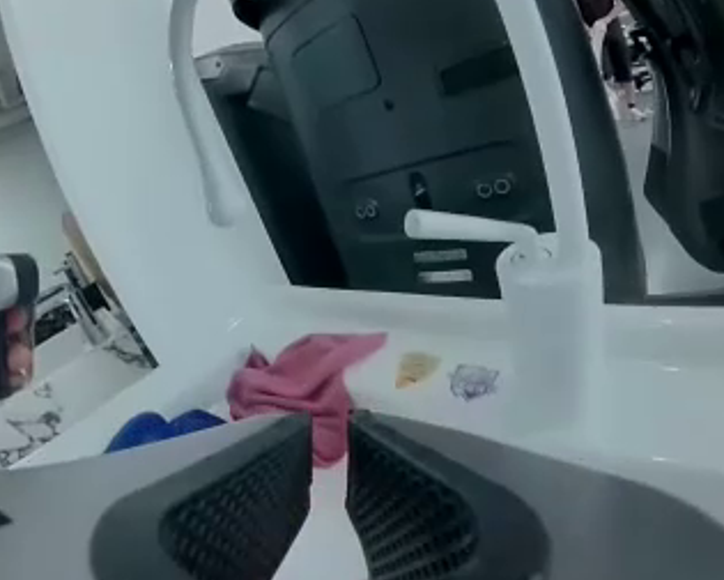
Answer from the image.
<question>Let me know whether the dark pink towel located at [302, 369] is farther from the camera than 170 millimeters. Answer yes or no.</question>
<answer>yes</answer>
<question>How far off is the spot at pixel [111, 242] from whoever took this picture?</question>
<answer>38.6 centimeters</answer>
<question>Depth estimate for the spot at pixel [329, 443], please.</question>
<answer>31.9 centimeters</answer>
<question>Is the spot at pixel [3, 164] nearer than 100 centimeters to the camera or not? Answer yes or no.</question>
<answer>no</answer>
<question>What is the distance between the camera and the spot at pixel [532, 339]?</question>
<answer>18.5 centimeters</answer>
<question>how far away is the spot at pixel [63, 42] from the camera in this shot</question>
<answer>29.2 centimeters</answer>
